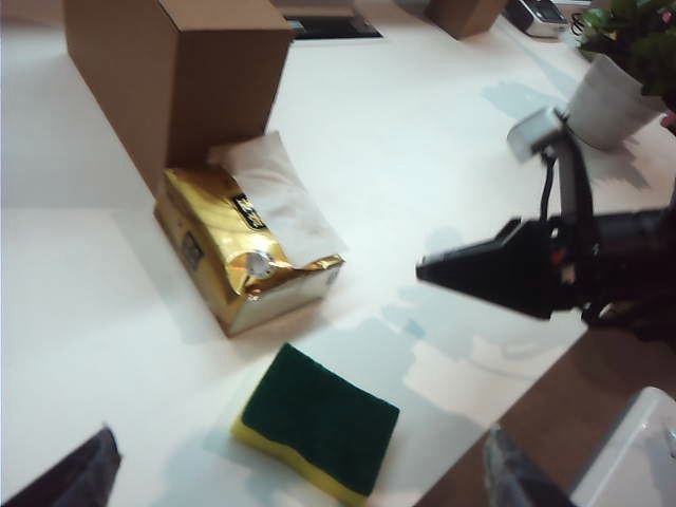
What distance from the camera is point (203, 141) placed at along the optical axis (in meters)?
0.389

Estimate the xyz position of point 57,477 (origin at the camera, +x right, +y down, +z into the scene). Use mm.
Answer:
(-47, 37, 78)

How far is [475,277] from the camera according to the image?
0.301 meters

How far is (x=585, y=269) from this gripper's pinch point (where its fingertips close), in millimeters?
250

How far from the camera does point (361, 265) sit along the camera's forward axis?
0.478m

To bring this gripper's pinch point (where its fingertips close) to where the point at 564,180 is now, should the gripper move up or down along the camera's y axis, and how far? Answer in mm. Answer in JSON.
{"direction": "up", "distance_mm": 86}

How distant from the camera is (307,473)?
326 millimetres

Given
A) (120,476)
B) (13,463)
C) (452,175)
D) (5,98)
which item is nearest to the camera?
(120,476)

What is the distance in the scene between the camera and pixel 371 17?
86.8 centimetres

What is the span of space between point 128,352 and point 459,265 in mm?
238

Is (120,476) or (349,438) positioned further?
(349,438)

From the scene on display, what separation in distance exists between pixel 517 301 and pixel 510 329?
229 millimetres

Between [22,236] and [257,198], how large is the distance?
6.97 inches

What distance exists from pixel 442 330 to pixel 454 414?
8.4cm

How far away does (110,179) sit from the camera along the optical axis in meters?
0.429

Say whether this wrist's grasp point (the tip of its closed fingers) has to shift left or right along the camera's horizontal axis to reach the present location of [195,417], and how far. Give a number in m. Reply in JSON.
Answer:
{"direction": "left", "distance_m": 0.095}

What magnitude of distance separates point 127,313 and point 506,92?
784 mm

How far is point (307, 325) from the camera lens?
0.411 m

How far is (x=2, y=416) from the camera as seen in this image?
0.946 ft

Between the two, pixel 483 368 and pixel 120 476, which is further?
pixel 483 368

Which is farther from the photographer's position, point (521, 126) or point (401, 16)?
point (401, 16)

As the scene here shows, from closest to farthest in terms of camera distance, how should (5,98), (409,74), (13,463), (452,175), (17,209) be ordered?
(13,463), (17,209), (5,98), (452,175), (409,74)

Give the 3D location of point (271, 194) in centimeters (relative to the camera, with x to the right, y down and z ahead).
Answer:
(-6.3, -5.0, 39.9)

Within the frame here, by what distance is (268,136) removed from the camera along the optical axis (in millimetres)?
427

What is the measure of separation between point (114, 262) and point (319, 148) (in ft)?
0.909

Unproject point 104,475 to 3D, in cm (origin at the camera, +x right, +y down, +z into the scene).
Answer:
(-4.3, 3.9, 8.6)

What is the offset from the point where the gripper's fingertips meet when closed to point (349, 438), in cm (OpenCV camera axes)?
(1.1, 8.9, 23.6)
